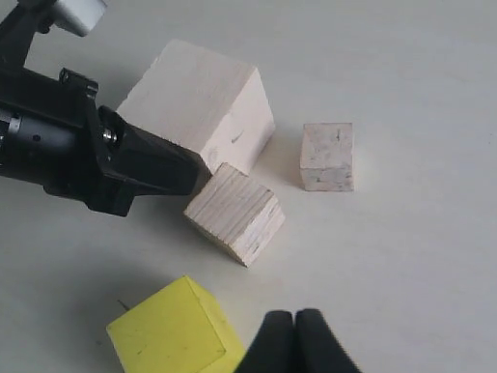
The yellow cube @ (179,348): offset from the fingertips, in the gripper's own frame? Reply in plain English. Go 7 centimeters left, 11 centimeters down and 15 centimeters forward.
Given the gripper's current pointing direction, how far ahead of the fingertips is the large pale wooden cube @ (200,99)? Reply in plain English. 25 centimeters.
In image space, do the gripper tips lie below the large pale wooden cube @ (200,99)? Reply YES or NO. YES.
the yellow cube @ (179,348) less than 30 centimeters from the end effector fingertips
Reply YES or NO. YES
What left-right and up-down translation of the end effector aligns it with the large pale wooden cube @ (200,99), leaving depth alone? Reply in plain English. Jog 6 centimeters left and 3 centimeters up.
